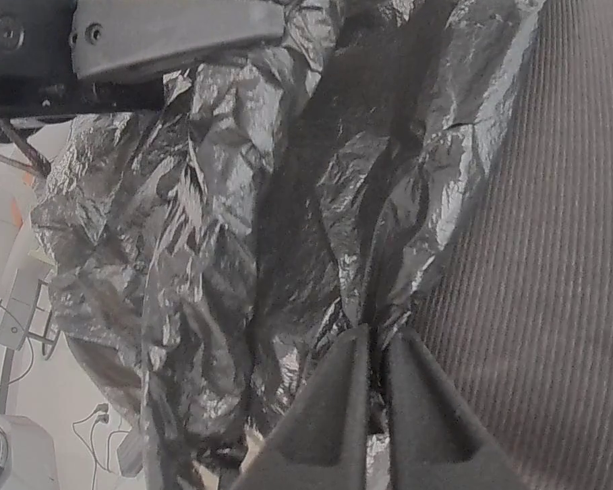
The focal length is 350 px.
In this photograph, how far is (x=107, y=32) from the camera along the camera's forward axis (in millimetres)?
99

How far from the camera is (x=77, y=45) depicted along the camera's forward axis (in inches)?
4.01

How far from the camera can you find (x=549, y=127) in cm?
9.2

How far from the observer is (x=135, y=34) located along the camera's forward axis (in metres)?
0.100

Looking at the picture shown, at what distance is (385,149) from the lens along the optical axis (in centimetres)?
10.5
